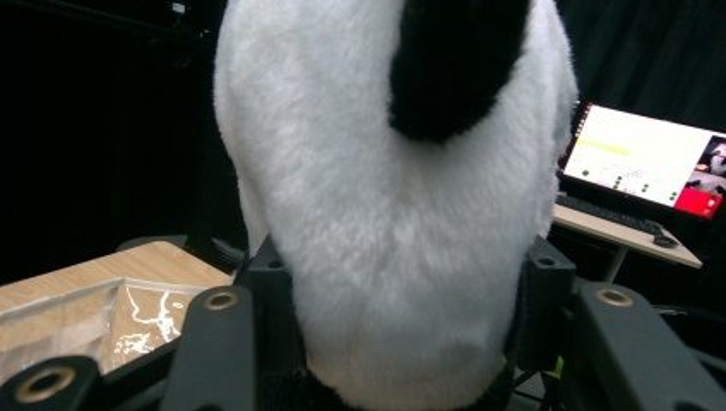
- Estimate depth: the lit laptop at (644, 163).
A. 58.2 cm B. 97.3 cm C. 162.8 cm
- C. 162.8 cm
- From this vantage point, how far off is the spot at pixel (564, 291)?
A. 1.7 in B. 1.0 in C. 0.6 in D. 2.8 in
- D. 2.8 in
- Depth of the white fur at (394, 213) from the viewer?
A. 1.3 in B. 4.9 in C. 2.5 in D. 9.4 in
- C. 2.5 in
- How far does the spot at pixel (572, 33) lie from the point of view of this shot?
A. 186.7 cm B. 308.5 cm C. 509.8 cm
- A. 186.7 cm
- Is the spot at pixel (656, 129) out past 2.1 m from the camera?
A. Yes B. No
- B. No
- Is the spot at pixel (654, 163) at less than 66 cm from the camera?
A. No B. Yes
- A. No
